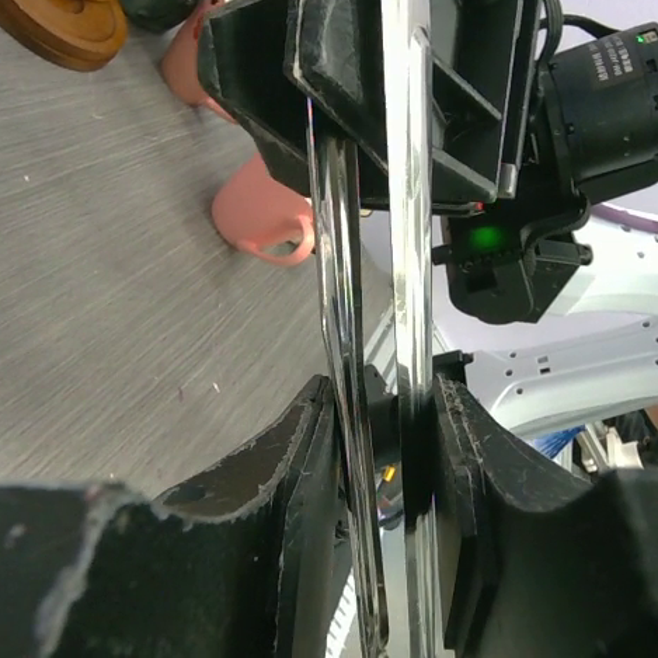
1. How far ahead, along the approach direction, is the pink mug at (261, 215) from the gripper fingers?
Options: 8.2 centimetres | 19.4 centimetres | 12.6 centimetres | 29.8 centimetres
29.8 centimetres
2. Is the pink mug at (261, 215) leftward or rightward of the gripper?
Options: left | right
left
